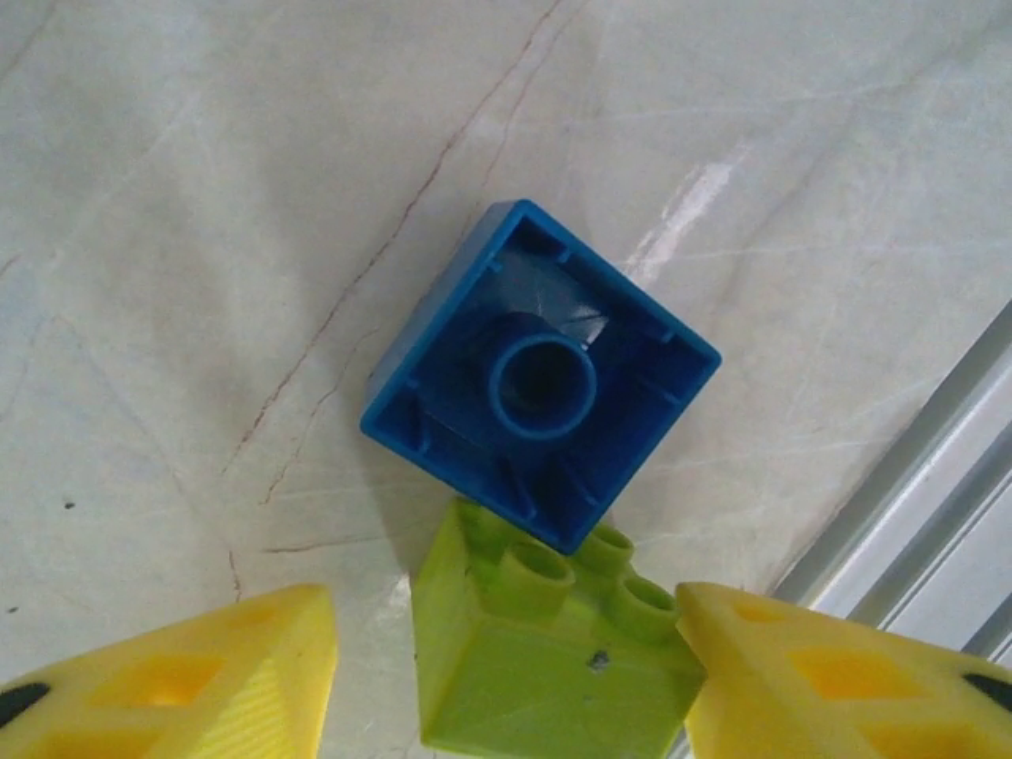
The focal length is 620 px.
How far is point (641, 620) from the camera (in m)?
0.079
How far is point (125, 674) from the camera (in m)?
0.066
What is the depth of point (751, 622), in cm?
7.6
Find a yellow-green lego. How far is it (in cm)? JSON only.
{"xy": [546, 664], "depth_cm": 7.4}
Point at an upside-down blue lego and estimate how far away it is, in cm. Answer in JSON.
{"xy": [536, 373], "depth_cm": 8.4}
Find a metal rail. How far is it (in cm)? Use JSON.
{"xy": [933, 506], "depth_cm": 11.7}
